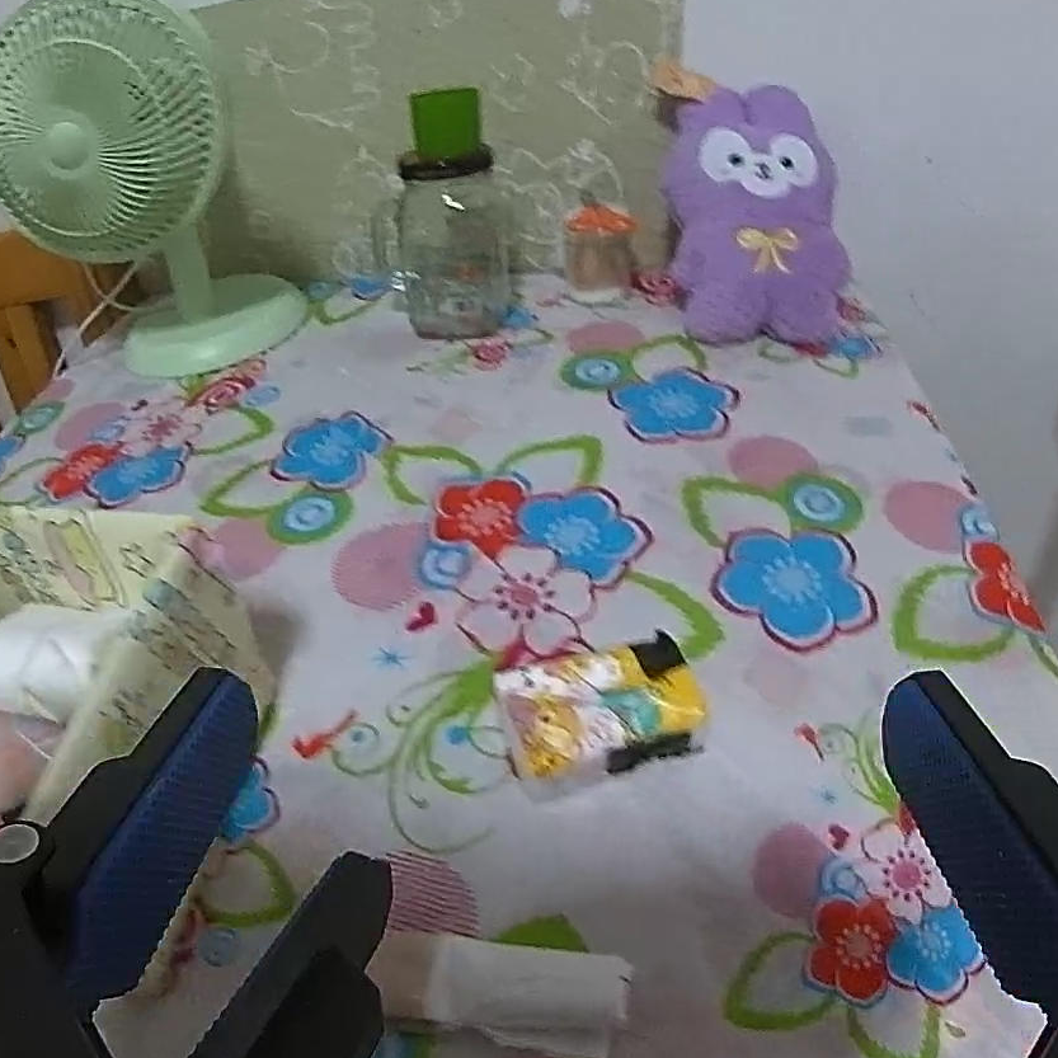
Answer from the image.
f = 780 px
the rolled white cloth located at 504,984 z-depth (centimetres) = 20
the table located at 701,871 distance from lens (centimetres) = 25
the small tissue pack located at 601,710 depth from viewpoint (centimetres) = 28
